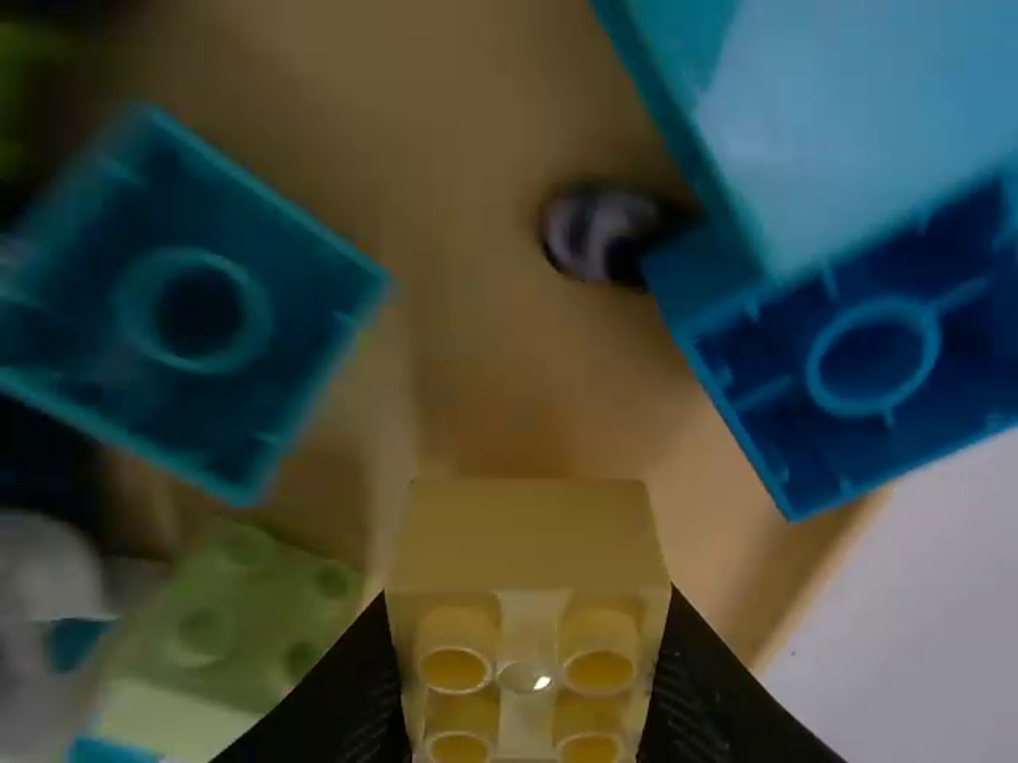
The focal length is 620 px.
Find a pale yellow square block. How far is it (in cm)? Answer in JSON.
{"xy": [528, 592], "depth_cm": 7.1}
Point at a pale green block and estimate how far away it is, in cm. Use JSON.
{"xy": [248, 612], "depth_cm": 9.5}
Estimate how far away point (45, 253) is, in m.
0.064
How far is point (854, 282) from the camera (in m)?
0.066
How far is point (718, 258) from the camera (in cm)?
6.8
